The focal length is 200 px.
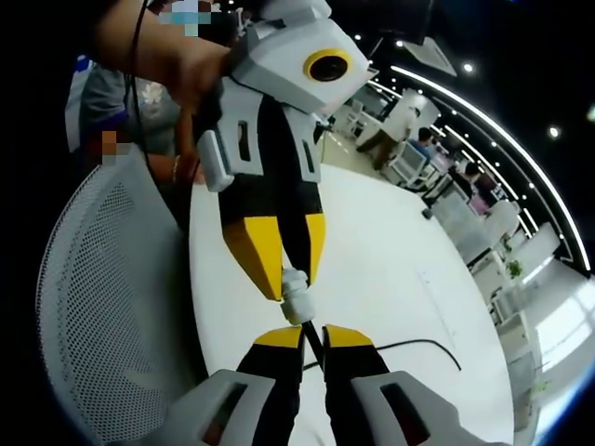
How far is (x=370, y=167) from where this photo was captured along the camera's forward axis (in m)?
3.37

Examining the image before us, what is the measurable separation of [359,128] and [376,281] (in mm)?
4238

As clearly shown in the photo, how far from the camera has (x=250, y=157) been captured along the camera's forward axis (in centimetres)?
8.4

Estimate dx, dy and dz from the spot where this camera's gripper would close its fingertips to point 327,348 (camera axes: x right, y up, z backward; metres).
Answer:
(0.006, 0.008, 0.047)

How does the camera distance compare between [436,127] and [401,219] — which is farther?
[436,127]

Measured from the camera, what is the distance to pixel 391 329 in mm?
346

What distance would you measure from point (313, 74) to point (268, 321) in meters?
0.29

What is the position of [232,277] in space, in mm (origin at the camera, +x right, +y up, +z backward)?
(-113, -71, -280)

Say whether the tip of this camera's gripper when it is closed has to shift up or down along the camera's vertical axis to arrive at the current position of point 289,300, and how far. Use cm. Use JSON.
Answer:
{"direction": "up", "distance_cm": 2.4}

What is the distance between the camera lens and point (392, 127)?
2902 mm

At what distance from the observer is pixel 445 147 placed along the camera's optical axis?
2.74 metres

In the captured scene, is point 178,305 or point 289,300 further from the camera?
point 178,305

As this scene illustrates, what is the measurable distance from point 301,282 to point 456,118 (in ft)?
20.20

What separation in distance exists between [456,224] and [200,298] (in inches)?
52.89

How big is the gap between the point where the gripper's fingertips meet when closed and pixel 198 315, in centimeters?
18.3

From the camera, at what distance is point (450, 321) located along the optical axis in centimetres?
45.2

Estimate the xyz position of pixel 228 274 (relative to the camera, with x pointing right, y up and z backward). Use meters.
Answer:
(-0.120, -0.067, -0.278)

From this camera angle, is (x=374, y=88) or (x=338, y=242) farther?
(x=374, y=88)

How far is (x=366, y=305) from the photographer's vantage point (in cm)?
36.2

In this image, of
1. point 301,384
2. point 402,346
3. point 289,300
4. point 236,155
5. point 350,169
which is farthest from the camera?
point 350,169

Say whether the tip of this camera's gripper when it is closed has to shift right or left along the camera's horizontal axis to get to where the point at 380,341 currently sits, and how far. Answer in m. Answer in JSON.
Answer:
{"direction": "right", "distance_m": 0.138}

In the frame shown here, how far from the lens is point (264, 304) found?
276mm

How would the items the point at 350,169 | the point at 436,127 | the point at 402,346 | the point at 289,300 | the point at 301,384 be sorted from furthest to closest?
the point at 436,127 > the point at 350,169 > the point at 402,346 > the point at 301,384 > the point at 289,300

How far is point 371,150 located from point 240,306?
12.960 ft

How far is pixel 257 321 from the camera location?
0.25 meters

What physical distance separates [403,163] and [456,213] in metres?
1.85

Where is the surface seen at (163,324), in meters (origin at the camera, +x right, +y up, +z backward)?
(-0.190, -0.124, -0.186)
